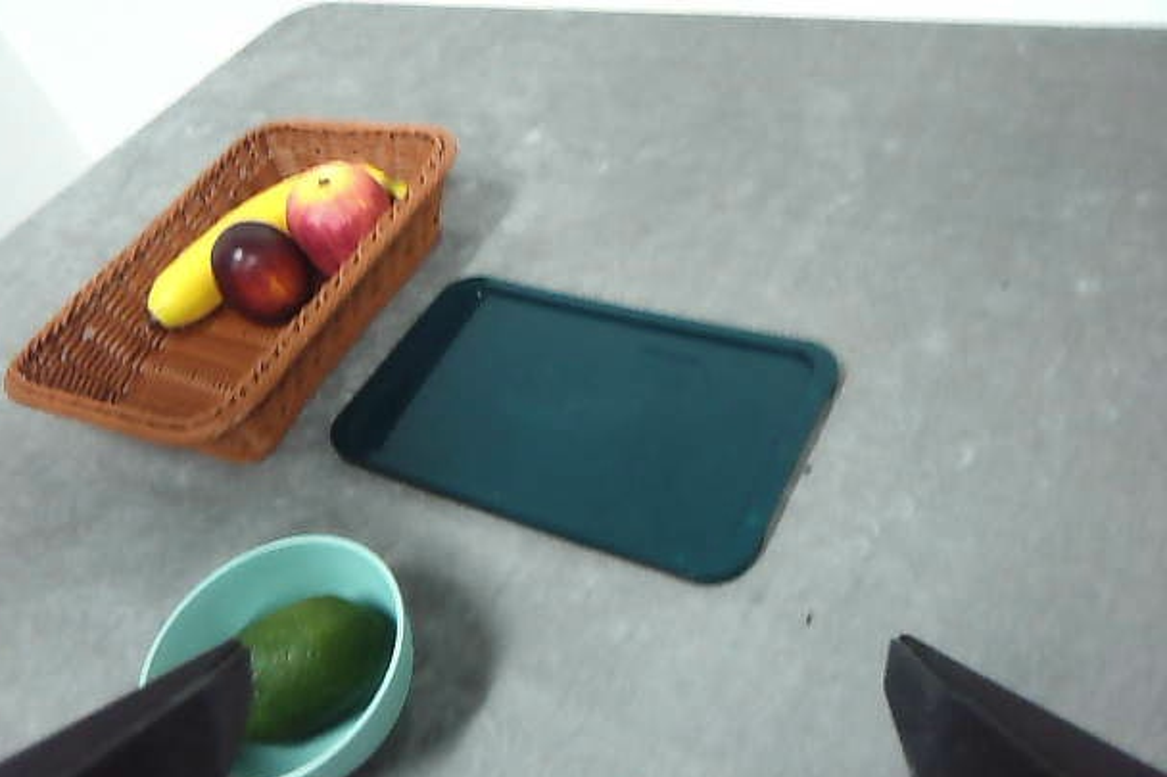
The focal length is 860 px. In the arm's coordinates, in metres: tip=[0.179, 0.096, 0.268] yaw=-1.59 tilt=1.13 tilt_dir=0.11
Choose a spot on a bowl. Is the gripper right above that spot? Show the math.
Bowl: pixel (254, 578)
Going straight down, the gripper lands: below the image
Error right in the image ≈ -0.206 m
Error up in the image ≈ 0.177 m
Image right, in the arm's axes = (cos(yaw), sin(yaw)) = (cos(-1.59), sin(-1.59)) = (-0.019, -1.000)
Image up, in the arm's axes = (-sin(yaw), cos(yaw)) = (1.000, -0.019)
Move = error right * image right + error up * image up = -0.206 * (-0.019, -1.000) + 0.177 * (1.000, -0.019) = (0.181, 0.203) m
Target = tip + move = (0.179, 0.096) + (0.181, 0.203) = (0.360, 0.299) m
Length of the move = sqrt(0.181^2 + 0.203^2) = 0.272 m
Lined up (within 0.02 m)? 0.272 >= 0.02, so no
